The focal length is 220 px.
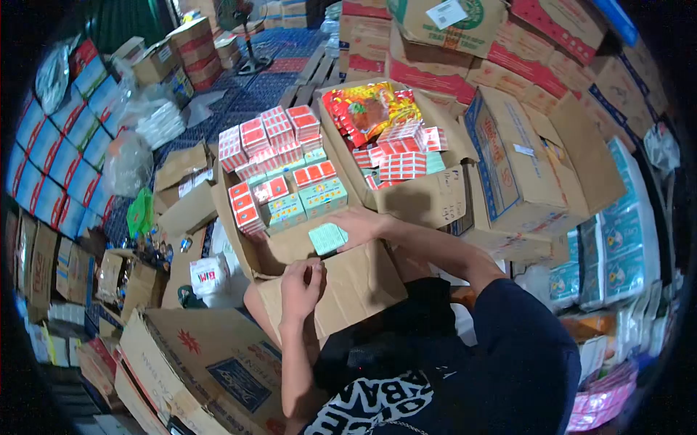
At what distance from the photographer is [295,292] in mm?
417

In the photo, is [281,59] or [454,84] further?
[281,59]

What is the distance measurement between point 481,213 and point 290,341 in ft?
2.16

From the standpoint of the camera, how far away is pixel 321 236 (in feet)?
1.79

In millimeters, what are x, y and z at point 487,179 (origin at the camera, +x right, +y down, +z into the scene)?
(457, -129, 637)

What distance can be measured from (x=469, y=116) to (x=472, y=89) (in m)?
0.14

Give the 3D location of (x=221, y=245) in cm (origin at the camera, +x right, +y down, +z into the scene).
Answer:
(-63.0, 13.4, 95.6)

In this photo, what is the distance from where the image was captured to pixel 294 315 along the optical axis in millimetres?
390

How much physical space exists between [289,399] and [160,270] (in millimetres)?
1012

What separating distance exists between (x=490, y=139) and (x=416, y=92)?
0.32 metres

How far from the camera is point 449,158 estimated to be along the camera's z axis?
61.7cm

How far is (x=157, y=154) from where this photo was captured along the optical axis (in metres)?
1.24

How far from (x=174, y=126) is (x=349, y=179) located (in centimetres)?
158.4

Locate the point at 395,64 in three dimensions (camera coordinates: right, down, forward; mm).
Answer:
(178, -611, 722)

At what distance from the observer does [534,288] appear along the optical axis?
918mm

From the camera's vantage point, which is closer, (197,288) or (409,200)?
(409,200)

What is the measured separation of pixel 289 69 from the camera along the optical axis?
5.500 feet

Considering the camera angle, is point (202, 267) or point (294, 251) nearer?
point (294, 251)

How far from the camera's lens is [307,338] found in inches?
17.61

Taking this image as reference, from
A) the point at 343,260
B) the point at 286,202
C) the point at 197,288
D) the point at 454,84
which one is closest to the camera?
the point at 343,260

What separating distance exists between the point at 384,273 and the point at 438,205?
0.23m

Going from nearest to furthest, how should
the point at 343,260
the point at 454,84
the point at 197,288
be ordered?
the point at 343,260
the point at 454,84
the point at 197,288

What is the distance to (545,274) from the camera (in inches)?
37.81
